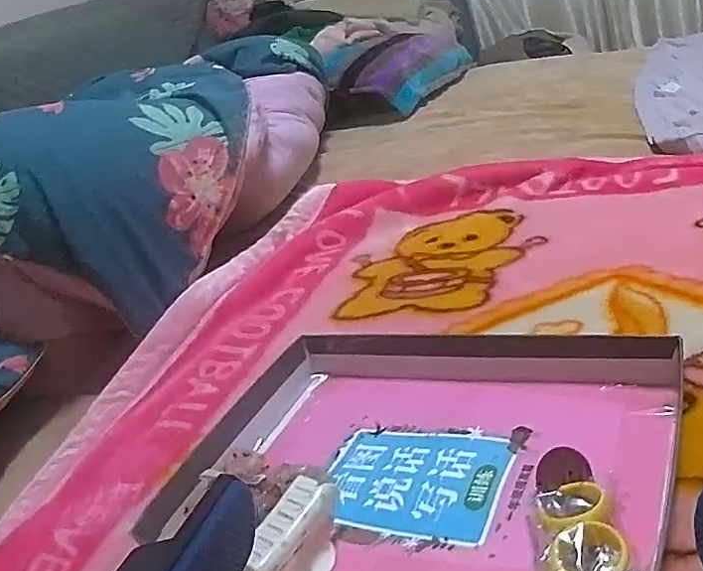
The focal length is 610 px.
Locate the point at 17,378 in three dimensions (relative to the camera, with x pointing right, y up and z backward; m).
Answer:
(-0.369, -0.092, -0.587)

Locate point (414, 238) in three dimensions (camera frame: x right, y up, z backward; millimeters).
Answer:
(72, 54, -698)

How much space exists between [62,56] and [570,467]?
1772 millimetres

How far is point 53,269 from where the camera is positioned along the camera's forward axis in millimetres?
605

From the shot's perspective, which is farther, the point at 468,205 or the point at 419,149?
the point at 419,149

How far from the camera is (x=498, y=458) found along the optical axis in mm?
353

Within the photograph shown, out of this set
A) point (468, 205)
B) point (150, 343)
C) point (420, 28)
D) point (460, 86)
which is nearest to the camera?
point (150, 343)

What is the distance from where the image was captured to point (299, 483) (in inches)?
13.46

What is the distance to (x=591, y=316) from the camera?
0.457 meters

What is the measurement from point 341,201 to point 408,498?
0.526 meters

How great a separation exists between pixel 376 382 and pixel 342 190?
0.415 m

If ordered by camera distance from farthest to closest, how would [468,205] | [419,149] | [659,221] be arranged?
1. [419,149]
2. [468,205]
3. [659,221]

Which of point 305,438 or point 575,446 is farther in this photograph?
point 305,438

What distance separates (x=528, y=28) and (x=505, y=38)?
4.56 inches

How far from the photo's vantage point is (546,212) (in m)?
0.652

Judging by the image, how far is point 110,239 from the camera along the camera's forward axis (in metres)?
0.617

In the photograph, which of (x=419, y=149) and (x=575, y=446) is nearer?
(x=575, y=446)

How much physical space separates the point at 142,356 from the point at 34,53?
52.88 inches

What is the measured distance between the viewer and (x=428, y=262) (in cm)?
63.2

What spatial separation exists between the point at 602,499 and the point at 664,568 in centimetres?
5.1

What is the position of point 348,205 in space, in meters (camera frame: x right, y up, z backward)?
(-0.006, 0.107, -0.808)

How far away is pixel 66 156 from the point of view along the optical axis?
600mm

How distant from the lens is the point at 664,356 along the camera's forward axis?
0.352 m
